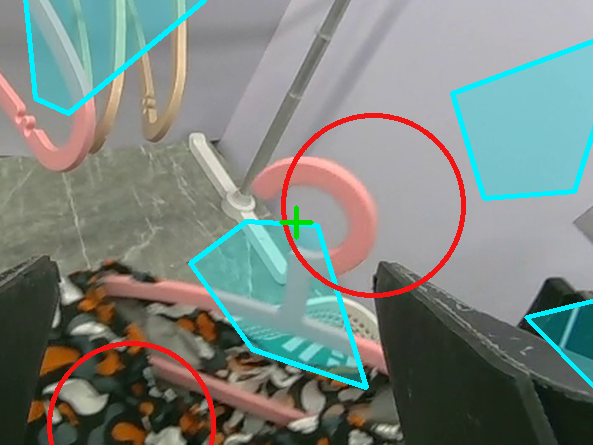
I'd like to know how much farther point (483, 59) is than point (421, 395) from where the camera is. 67 cm
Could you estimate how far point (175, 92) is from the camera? 40 cm
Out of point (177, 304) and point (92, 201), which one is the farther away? point (92, 201)
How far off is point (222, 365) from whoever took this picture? 40 cm
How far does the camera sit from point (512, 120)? 78 cm
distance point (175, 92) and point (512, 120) 54 cm
